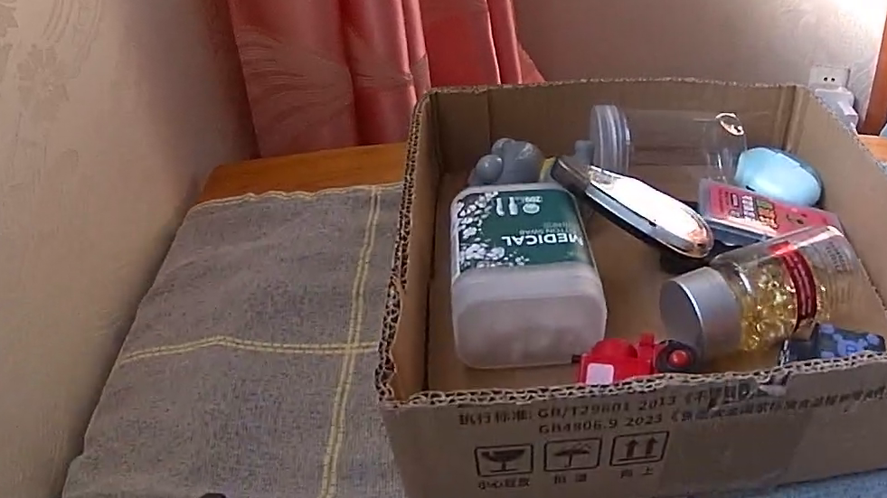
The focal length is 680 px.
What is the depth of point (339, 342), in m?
0.347
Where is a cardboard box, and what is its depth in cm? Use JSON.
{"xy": [482, 442], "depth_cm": 22.6}
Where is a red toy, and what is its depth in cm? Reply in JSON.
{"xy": [612, 360], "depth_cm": 26.9}
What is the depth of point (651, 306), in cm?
32.1
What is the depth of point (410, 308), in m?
0.265
